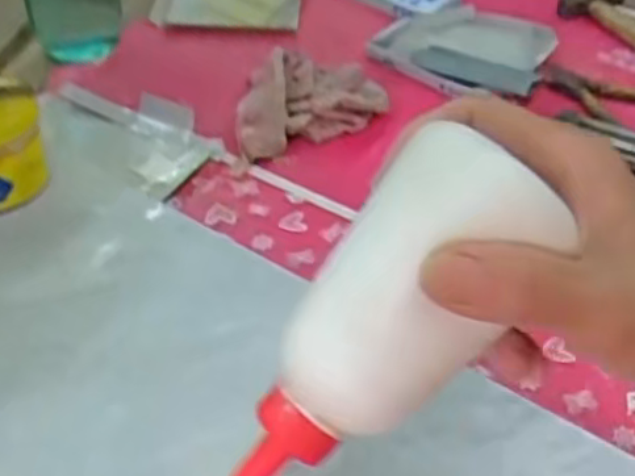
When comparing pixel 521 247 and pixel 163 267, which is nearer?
pixel 521 247

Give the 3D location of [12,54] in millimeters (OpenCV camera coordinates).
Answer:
(-279, -168, 800)

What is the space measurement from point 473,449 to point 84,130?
15.76 inches

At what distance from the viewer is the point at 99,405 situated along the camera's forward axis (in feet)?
1.536

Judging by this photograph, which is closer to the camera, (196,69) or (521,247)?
(521,247)

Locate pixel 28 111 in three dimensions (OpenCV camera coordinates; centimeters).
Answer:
(-18.7, -8.2, 56.5)

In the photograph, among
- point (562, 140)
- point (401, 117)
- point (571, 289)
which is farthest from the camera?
point (401, 117)

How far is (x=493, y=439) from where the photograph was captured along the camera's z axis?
0.462 m

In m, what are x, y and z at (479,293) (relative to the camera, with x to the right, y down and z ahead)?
(0.048, 0.016, 0.256)

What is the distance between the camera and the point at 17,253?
55.6 cm

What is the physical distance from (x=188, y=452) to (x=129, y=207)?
0.198 metres

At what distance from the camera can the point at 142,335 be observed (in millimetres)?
506

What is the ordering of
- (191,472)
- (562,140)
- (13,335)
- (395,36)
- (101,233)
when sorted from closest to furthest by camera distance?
(562,140), (191,472), (13,335), (101,233), (395,36)

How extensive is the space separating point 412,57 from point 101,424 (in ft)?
1.417

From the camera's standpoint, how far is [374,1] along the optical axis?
84.9 cm

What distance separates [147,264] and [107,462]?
13.9 centimetres

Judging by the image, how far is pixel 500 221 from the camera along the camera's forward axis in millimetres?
264

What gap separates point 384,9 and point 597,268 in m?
0.630

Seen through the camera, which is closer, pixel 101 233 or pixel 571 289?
pixel 571 289

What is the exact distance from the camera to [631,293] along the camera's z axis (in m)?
0.264

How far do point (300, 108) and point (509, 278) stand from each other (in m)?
0.449

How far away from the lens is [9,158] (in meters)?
0.558

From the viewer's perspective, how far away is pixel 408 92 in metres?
0.741
